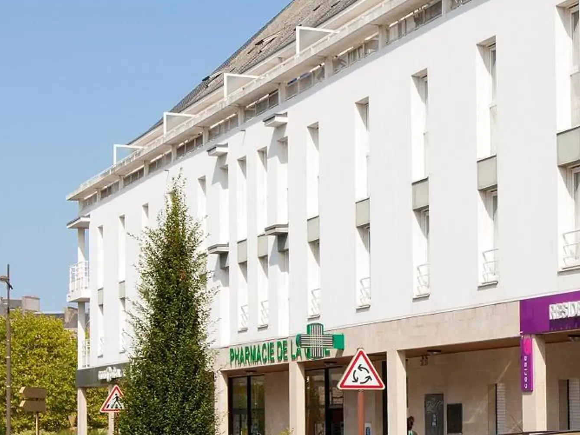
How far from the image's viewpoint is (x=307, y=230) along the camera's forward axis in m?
41.7

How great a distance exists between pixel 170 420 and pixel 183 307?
279cm

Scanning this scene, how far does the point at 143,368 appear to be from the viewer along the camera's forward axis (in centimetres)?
3806

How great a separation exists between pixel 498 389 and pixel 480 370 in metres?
0.76

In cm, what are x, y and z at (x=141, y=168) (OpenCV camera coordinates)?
(-542, -180, 5716)

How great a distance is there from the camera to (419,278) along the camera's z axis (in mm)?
35183

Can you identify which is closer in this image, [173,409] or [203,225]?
[173,409]

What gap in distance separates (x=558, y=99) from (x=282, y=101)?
15.5m

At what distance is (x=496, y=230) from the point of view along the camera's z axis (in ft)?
105

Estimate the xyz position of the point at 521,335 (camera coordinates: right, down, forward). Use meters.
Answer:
(4.39, 2.25, 29.16)

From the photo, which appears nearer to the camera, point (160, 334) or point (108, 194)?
point (160, 334)

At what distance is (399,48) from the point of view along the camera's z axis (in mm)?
35786

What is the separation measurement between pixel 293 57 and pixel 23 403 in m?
27.8

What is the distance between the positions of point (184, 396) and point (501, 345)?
8785mm

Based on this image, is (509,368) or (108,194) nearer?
(509,368)

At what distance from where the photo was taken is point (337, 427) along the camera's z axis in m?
43.2

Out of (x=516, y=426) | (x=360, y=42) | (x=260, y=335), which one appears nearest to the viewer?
(x=516, y=426)

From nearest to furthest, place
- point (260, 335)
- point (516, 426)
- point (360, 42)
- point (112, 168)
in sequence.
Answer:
point (516, 426)
point (360, 42)
point (260, 335)
point (112, 168)

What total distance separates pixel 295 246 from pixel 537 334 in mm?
14598

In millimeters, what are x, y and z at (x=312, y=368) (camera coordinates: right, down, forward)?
(636, 4242, 43529)

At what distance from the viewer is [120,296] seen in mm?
58497

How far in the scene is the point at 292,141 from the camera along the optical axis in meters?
42.5

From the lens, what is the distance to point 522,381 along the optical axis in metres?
28.3
